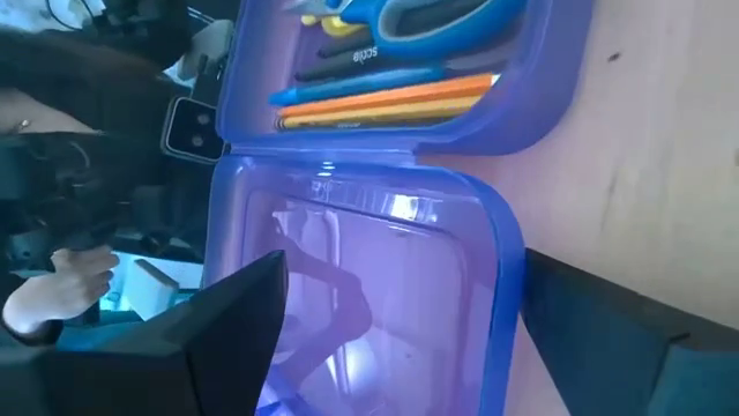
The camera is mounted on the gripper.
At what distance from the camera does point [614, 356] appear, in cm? Roughly 7 centimeters.
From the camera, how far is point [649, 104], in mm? Around 83 millimeters.
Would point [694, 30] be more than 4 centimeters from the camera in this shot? Yep
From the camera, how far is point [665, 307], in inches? 3 inches, roughly.
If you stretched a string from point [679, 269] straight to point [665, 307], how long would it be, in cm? I'd say 1 centimeter.
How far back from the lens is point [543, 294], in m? Depth: 0.09 meters.
